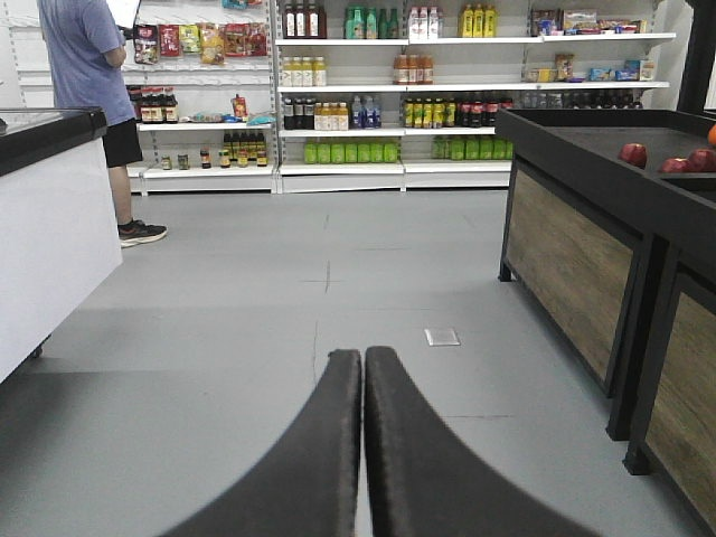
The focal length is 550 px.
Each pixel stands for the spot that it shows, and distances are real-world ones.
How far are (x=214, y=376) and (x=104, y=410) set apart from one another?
319 millimetres

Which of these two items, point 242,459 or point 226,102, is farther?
point 226,102

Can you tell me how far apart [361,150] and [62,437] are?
303.9 cm

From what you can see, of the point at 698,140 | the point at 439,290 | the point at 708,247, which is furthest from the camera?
the point at 439,290

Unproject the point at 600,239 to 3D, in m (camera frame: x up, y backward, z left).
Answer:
(0.031, -1.587, -0.699)

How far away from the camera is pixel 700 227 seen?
102.2 cm

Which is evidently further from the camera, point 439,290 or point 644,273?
point 439,290

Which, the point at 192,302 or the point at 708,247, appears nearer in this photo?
the point at 708,247

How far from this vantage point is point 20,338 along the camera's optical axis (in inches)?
46.50

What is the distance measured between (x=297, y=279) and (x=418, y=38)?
2.148 metres

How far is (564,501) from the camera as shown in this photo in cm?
134.5

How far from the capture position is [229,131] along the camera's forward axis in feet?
13.818

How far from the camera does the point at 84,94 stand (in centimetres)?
267.7

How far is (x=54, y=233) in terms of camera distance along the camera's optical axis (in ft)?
4.828

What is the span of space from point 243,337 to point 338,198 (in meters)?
1.982

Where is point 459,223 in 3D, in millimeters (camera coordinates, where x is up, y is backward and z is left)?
(168, -3375, -634)

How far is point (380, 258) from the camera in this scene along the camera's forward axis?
9.327 ft

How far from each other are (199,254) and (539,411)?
6.272 ft

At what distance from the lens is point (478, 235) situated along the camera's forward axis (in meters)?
3.156

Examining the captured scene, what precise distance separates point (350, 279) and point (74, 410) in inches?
51.51

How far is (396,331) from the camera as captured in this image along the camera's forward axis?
2126mm

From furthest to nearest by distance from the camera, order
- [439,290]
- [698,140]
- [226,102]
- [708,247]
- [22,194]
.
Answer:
[226,102]
[439,290]
[698,140]
[22,194]
[708,247]

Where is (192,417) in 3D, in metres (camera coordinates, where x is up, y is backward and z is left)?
(-0.469, -1.561, 0.454)
